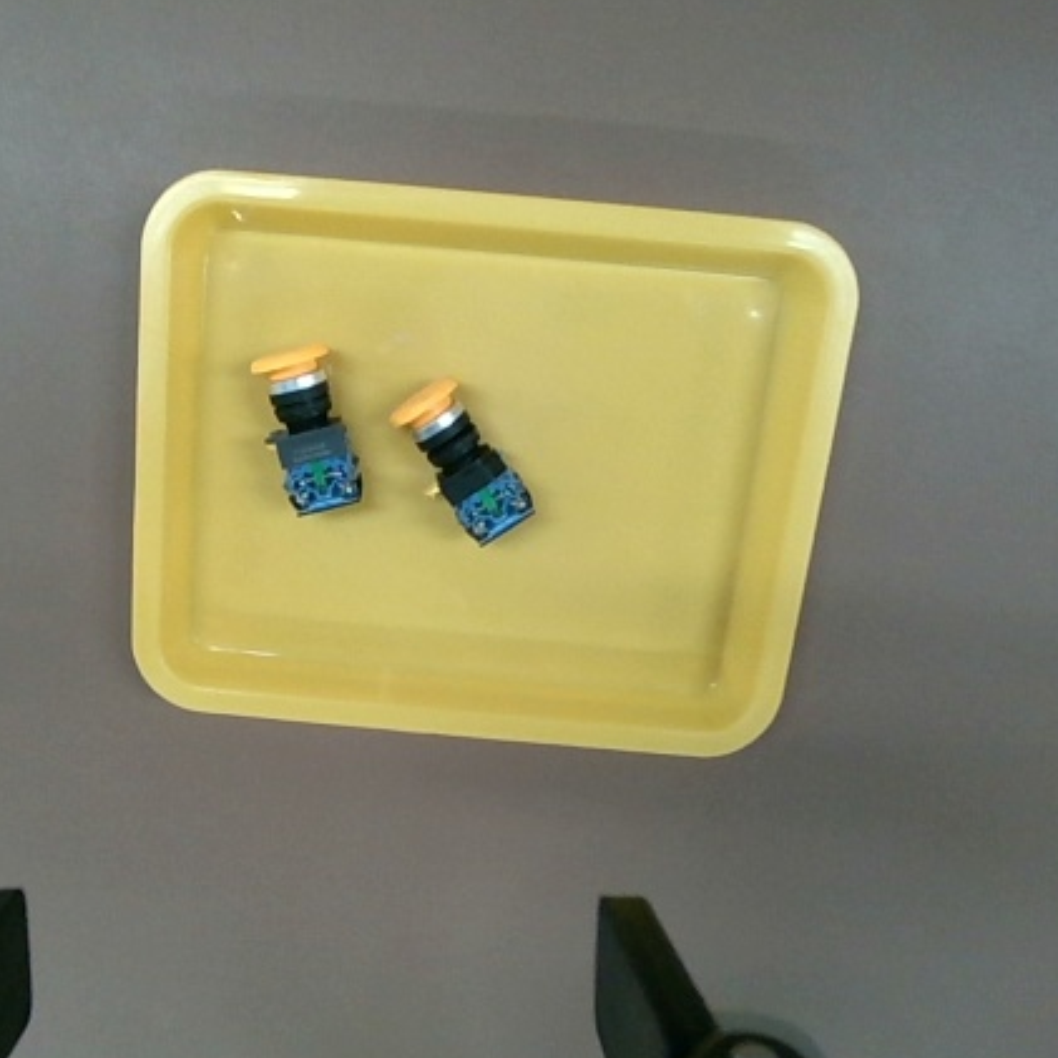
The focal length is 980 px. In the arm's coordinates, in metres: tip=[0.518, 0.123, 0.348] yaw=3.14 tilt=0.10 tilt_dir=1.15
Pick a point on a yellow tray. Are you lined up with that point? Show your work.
Yellow tray: pixel (647, 355)
Where the gripper would land: (389, 540)
Error right in the picture ~ 0.129 m
Error up in the picture ~ 0.093 m
Picture right, in the arm's axes = (cos(yaw), sin(yaw)) = (cos(3.14), sin(3.14)) = (-1.000, 0.002)
Picture up, in the arm's axes = (-sin(yaw), cos(yaw)) = (-0.002, -1.000)
Move = error right * picture right + error up * picture up = 0.129 * (-1.000, 0.002) + 0.093 * (-0.002, -1.000) = (-0.129, -0.093) m
Target = tip + move = (0.518, 0.123) + (-0.129, -0.093) = (0.389, 0.030) m
Distance to move = sqrt((-0.129)**2 + (-0.093)**2) = 0.159 m
Lined up (within 0.02 m)? 0.159 >= 0.02, so no
